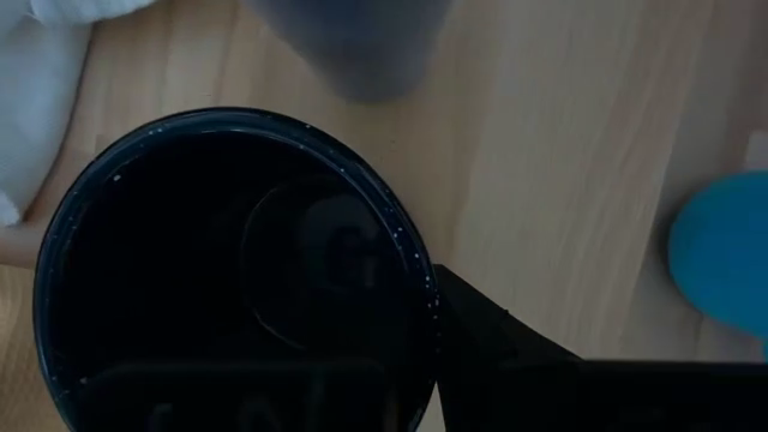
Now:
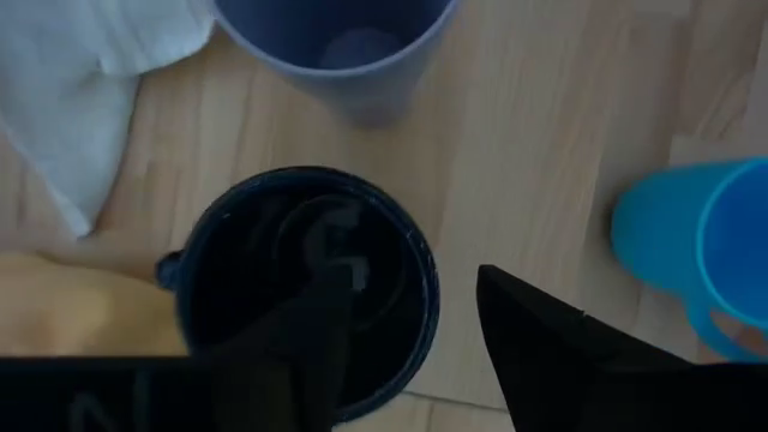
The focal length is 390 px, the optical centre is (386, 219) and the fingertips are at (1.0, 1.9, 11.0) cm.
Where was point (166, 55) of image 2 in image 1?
[119, 4]
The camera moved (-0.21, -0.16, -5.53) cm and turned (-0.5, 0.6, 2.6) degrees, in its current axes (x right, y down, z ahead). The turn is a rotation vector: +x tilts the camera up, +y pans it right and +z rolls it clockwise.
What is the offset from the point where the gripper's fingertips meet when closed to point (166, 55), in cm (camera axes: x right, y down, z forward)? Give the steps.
In image 1: (119, 4)
Lens distortion: small
Corrected for the turn = (119, 4) rotated by (0.5, -0.6, -2.6) degrees = (102, 11)
Disparity in x = 102 − 166 = -64 px
Pixels from centre = 102 − 386 = -284 px
Depth = (focal length × move right − pixels from centre × move ahead) ÷ disparity = (390 × (-0.21) − (-284) × (-5.53)) ÷ (-64) = (-81.9 − 1570.52) ÷ (-64) = -1652.42 ÷ (-64) = 25.8 cm
Right of the camera ≈ -14.8 cm
Down from the camera ≈ -11.0 cm
Offset = (right, down, depth) − fingertips = (-14.8, -11.0, 25.8) − (1.0, 1.9, 11.0) = (-15.8, -12.9, 14.8) cm
Would closing now pinch that exact spot? no
